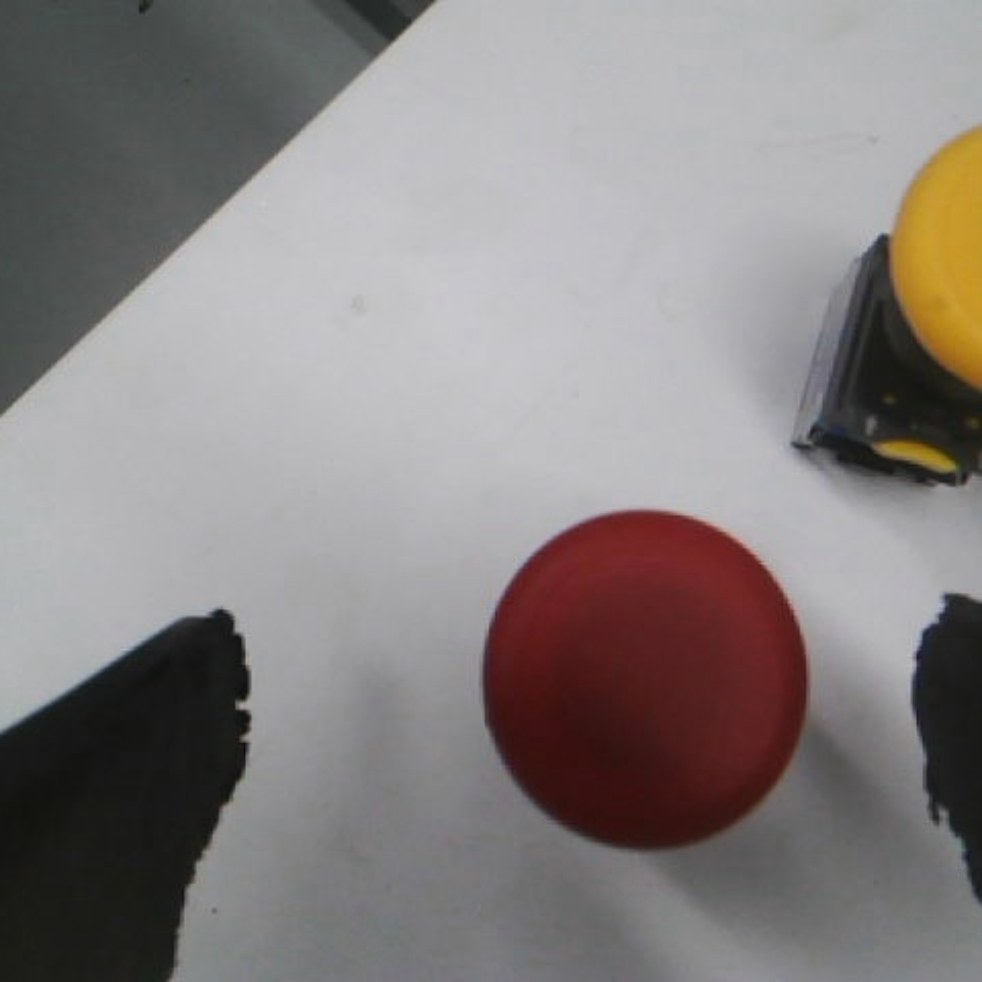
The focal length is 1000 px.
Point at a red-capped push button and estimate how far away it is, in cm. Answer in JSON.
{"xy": [645, 663], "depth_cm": 11.7}
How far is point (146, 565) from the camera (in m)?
0.192
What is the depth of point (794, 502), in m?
0.195
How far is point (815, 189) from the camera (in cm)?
20.8
